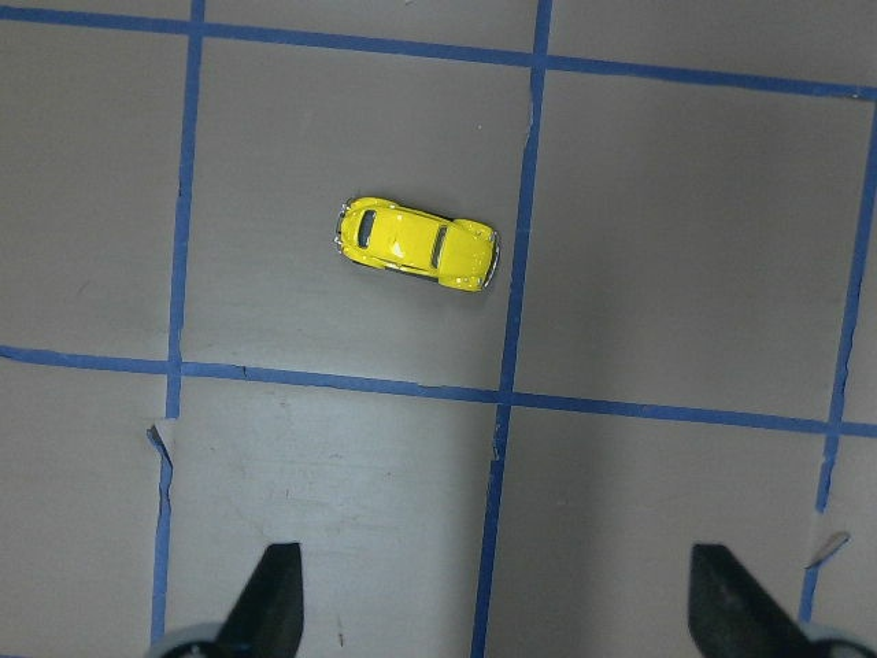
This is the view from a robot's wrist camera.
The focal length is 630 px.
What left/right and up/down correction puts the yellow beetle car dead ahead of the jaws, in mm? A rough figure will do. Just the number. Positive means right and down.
[-53, -94]

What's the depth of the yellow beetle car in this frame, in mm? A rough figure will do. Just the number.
427

